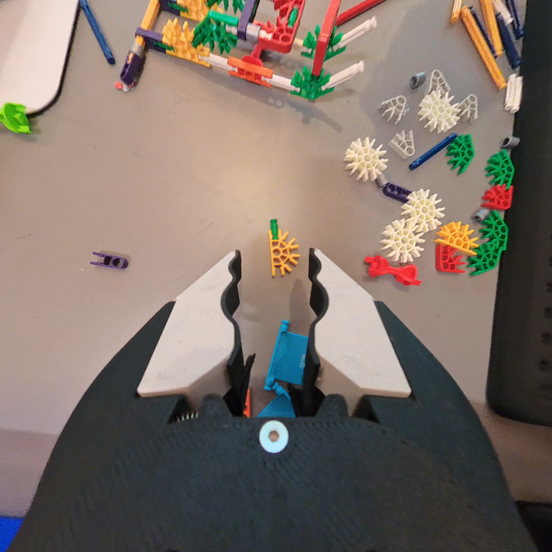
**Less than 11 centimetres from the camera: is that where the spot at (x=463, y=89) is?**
No

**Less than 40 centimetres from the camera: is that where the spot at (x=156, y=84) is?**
Yes

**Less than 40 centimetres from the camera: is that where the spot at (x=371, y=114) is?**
Yes

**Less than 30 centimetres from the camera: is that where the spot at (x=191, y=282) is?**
Yes

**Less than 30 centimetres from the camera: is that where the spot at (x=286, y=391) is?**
Yes

